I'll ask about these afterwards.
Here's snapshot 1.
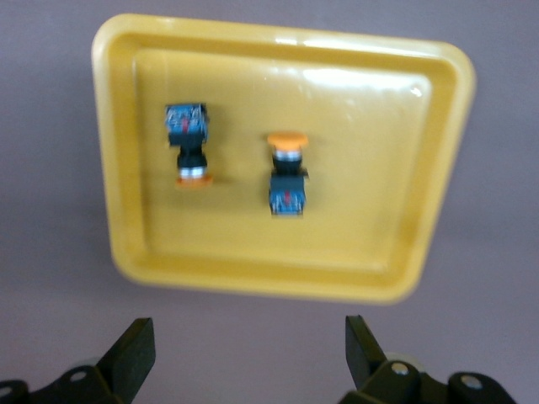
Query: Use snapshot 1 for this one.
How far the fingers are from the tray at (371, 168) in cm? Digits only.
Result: 22.8
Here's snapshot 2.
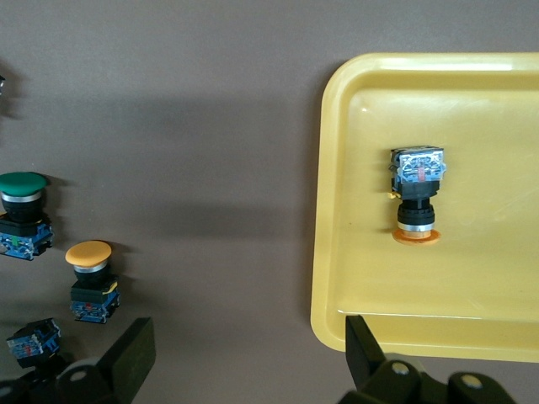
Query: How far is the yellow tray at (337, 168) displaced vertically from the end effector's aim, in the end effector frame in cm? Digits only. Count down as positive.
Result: -7.6
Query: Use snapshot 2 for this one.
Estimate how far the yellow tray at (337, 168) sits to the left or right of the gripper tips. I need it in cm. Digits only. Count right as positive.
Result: +6.5
